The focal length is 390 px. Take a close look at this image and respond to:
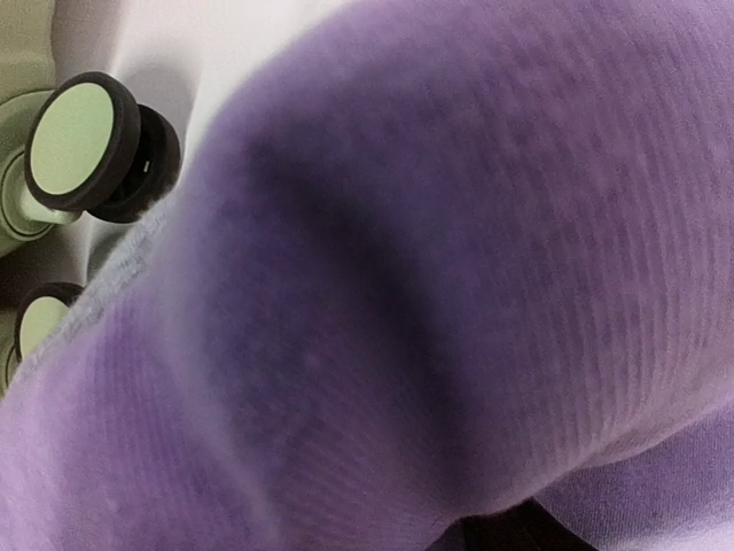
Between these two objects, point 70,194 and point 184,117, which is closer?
point 70,194

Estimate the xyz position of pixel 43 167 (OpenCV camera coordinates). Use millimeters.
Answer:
(-120, -41, 112)

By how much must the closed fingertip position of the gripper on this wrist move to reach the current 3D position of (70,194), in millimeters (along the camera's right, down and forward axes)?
(-102, -81, 19)

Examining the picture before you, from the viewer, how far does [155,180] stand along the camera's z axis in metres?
0.14

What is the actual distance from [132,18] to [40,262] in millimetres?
140

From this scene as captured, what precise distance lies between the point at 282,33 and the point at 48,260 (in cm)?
16.6

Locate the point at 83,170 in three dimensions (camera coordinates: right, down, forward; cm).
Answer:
(-9.6, -3.7, 11.1)

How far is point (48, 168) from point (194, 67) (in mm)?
79

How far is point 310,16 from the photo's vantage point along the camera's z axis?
0.14 metres

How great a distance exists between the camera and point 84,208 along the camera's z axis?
119mm

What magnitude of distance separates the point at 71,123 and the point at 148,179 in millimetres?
39

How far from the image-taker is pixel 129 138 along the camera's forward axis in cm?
11.4

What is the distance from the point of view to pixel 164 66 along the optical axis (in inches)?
6.05

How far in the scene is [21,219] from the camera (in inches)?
4.84

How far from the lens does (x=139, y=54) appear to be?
0.506ft

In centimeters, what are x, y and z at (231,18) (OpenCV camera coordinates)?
(-5.9, -11.8, 14.8)

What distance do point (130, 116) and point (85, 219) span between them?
0.267ft

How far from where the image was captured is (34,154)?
0.369 ft

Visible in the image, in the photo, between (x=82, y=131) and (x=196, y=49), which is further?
(x=196, y=49)

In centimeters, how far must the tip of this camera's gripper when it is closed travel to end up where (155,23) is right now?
21.4

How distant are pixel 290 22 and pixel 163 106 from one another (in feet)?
0.23

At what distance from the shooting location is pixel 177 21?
0.15 m
